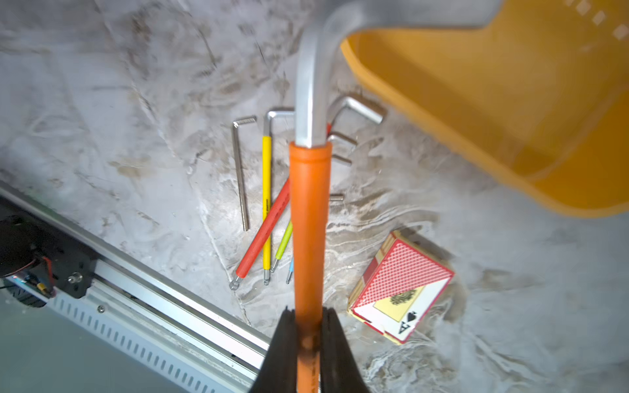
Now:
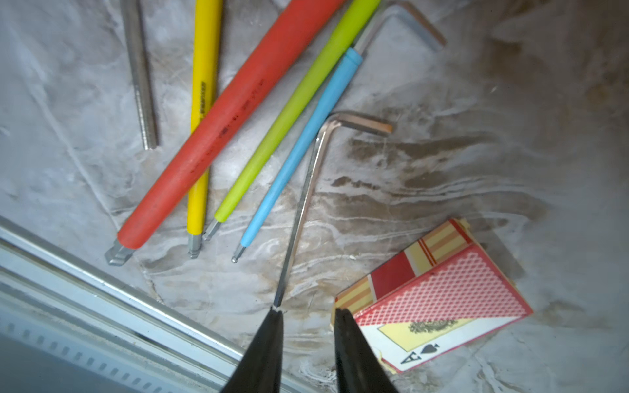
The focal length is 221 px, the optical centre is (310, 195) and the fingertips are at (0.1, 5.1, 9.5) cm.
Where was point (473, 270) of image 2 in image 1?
[404, 253]
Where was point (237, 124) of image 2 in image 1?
[281, 211]
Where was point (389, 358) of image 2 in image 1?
[390, 331]
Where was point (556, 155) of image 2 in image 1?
[423, 189]
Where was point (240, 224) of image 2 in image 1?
[288, 260]
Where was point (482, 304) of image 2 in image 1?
[423, 274]
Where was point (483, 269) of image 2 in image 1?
[409, 251]
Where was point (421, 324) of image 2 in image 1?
[396, 297]
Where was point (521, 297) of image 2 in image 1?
[440, 264]
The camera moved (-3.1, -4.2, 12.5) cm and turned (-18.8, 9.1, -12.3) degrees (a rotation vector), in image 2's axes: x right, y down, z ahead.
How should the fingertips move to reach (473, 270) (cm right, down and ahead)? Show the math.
In image 1: (404, 253)
Lens distortion: small
Without the rotation = (404, 253) rotated by (18.8, -9.1, 12.3) degrees = (356, 192)
Shift in x = 356 - 473 = -117 px
Pixels from centre = 356 - 310 = 46 px
Depth = (focal length * move right - pixels from centre * move ahead) / shift = (221 * (-3.1) - 46 * 12.5) / (-117) = (-685.1 - 575) / (-117) = -1260.1 / (-117) = 10.8 cm
Right of the camera ~ 8.0 cm
Down from the camera ~ 3.4 cm
From the fingertips = (right, down, depth) - fingertips = (8.0, 3.4, 10.8) - (0.1, 5.1, 9.5) = (7.9, -1.7, 1.3) cm
If I closed now, would that point be between the fingertips? no
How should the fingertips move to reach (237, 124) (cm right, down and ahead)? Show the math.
In image 1: (281, 211)
Lens distortion: small
Without the rotation = (281, 211) rotated by (18.8, -9.1, 12.3) degrees = (248, 126)
Shift in x = 248 - 237 = 11 px
Pixels from centre = 248 - 310 = -62 px
Depth = (focal length * move right - pixels from centre * move ahead) / shift = (221 * (-3.1) - (-62) * 12.5) / 11 = (-685.1 - (-775)) / 11 = 89.9 / 11 = 8.2 cm
Right of the camera = (x - centre x) * depth / focal length = (237 - 310) * 8.2 / 221 = -2.7 cm
Down from the camera = (y - centre y) * depth / focal length = (124 - 195) * 8.2 / 221 = -2.6 cm
From the fingertips = (right, down, depth) - fingertips = (-2.7, -2.6, 8.2) - (0.1, 5.1, 9.5) = (-2.8, -7.7, -1.3) cm
If I closed now, would that point be between the fingertips? no
